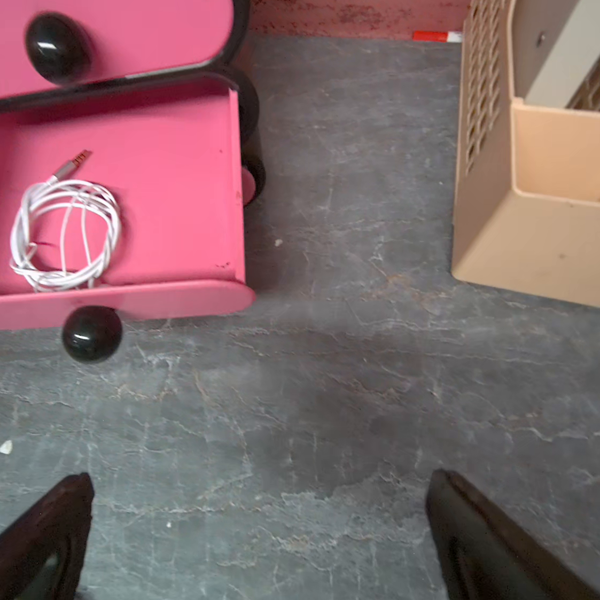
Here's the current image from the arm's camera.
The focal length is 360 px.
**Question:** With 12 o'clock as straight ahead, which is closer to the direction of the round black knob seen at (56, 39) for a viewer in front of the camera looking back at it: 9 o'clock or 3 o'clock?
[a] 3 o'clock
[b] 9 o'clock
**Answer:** a

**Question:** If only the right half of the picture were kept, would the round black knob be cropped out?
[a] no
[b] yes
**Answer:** b

